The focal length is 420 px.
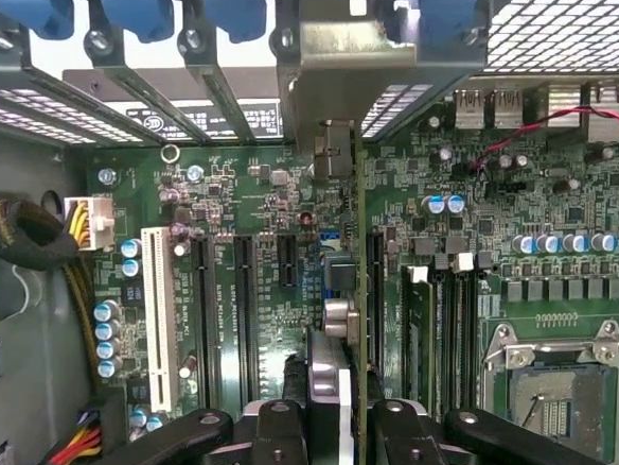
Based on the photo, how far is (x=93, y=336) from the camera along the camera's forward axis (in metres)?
0.200

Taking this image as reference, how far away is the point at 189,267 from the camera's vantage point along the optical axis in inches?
7.92

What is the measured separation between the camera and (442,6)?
0.082 m

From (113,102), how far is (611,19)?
0.475 feet

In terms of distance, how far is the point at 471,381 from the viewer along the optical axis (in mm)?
207

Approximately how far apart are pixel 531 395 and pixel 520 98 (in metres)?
0.146

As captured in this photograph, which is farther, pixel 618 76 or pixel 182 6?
pixel 618 76

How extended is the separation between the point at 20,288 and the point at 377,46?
0.503 ft

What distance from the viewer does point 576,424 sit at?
0.212 m

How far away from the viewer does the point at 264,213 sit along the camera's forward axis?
202mm

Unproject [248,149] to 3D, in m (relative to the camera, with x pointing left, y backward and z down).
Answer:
(0.029, -0.200, -0.040)

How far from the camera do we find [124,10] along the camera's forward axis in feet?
0.262

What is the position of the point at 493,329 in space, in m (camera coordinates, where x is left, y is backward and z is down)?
(-0.093, -0.209, 0.049)

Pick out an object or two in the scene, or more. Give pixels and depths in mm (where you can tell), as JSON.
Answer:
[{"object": "gpu", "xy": [356, 302]}, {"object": "motherboard", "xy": [253, 207], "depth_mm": 201}]

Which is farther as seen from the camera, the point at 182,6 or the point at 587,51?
the point at 587,51

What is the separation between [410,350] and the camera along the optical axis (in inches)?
8.13

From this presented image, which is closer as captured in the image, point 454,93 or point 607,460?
point 454,93

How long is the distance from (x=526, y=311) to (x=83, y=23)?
216 millimetres
